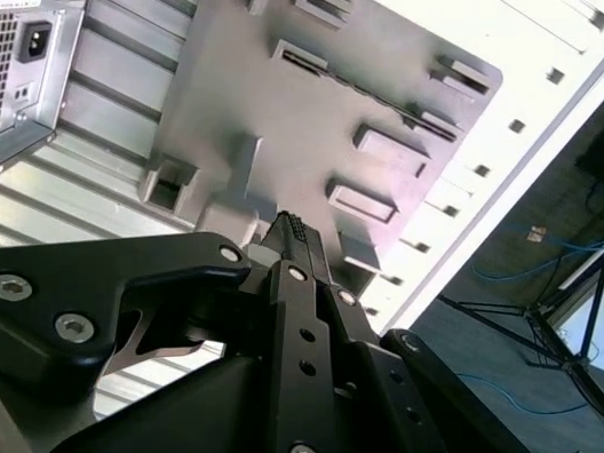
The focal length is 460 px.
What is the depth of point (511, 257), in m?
1.338
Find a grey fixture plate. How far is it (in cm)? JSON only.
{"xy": [233, 88], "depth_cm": 33.2}
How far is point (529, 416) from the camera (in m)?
1.679
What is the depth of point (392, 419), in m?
0.083
